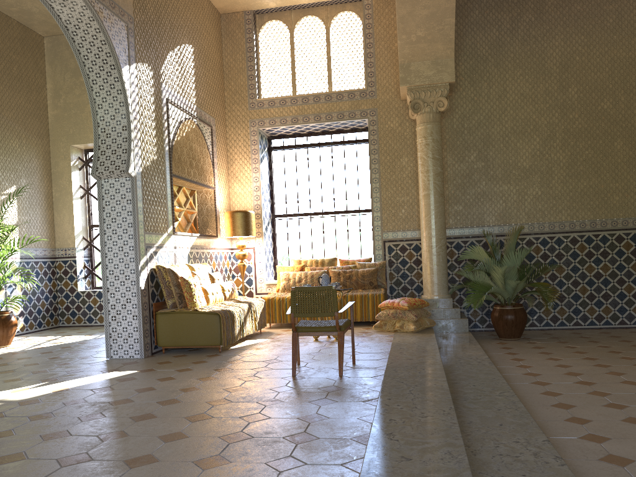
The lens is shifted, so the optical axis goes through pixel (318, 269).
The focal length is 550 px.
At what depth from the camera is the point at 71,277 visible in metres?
15.1

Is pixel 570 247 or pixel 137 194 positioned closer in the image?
pixel 137 194

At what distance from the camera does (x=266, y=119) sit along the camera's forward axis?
46.1 feet

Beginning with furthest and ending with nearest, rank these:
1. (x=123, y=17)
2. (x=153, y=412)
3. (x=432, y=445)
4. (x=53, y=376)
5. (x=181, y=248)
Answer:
(x=181, y=248) > (x=123, y=17) > (x=53, y=376) > (x=153, y=412) > (x=432, y=445)

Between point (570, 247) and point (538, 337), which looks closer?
point (538, 337)

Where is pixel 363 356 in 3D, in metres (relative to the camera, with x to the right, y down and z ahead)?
(0.72, 1.38, 8.64)

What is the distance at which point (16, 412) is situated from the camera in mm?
6209

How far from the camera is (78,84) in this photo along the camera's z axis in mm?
14908

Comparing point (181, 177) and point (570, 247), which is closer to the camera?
point (181, 177)

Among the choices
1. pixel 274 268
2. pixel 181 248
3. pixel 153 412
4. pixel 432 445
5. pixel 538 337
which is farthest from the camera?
pixel 274 268

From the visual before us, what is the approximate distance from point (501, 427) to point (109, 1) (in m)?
8.52

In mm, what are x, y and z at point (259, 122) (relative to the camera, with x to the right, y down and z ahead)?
(-1486, -3766, 14070)

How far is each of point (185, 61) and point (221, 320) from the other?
591 centimetres

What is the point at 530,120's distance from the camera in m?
13.0

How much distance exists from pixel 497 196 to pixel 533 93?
2.53 m

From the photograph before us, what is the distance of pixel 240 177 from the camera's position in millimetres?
14205

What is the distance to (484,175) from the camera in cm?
1316

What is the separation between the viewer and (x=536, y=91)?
1291cm

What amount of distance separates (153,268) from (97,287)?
6.60 metres

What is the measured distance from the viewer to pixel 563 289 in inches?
509

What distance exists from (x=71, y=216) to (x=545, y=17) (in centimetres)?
1305

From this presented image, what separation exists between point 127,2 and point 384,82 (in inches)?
252

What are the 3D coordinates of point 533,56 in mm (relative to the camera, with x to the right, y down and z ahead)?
(5051, -4999, 12907)
